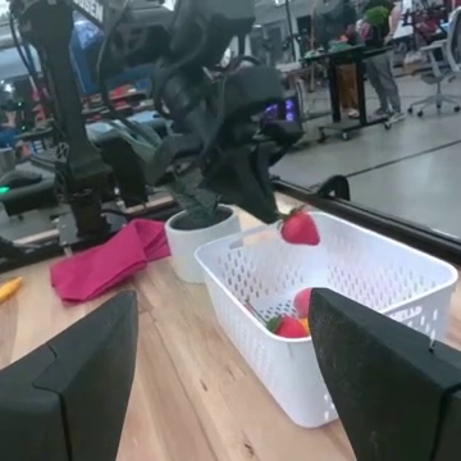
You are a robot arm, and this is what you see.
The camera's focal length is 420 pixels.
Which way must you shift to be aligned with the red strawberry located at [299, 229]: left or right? right
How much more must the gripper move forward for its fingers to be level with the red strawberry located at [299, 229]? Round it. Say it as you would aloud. twenty-six centimetres
